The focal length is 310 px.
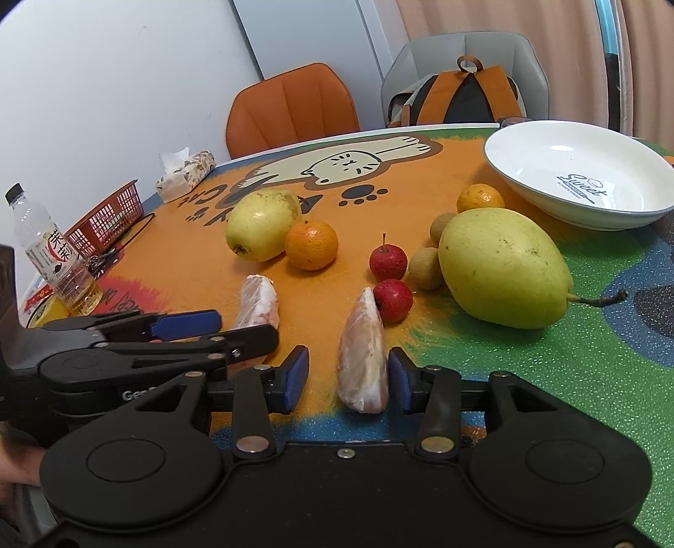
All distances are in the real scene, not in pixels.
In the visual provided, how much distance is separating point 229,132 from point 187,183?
54.3 centimetres

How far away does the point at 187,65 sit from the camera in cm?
80.0

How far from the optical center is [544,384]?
0.428 ft

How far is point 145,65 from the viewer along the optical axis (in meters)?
0.67

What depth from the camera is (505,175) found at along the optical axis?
207 millimetres

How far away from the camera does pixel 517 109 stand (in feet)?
1.76

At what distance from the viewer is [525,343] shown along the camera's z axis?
151 millimetres

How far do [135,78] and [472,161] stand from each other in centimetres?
97.9

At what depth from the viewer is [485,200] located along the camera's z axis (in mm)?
203

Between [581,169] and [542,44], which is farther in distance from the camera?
[542,44]

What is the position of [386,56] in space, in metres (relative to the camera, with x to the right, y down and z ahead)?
(0.138, -0.766, 0.882)

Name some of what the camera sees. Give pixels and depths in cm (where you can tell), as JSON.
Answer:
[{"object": "bottle", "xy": [46, 248]}, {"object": "red basket", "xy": [107, 216], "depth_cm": 54.0}]

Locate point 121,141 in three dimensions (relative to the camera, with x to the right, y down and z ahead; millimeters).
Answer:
(-651, -396, 670)

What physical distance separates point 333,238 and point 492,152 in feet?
0.55

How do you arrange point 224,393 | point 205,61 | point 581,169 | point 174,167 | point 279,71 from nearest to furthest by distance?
1. point 224,393
2. point 581,169
3. point 174,167
4. point 205,61
5. point 279,71

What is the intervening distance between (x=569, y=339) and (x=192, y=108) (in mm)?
1149

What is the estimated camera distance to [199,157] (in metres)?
0.62

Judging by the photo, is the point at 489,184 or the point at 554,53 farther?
the point at 554,53
